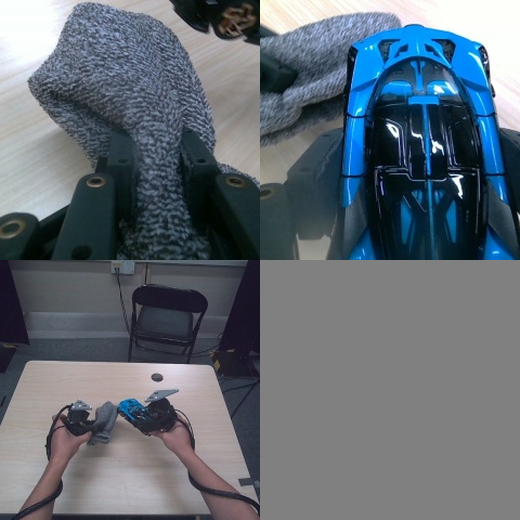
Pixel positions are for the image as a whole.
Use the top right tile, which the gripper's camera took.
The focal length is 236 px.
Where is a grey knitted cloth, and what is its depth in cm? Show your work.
Location: (311, 65)
Edge pixels: (284, 34), (321, 120)
Size in pixels = sqrt((321 - 284)^2 + (120 - 34)^2) = 94 px
Actual size ≈ 6.3 cm
Depth = focal length * actual size / size in pixels = 236 * 6.3 / 94 = 15.8 cm
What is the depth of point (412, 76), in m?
0.089
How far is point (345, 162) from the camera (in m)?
0.080
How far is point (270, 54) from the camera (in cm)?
14.8
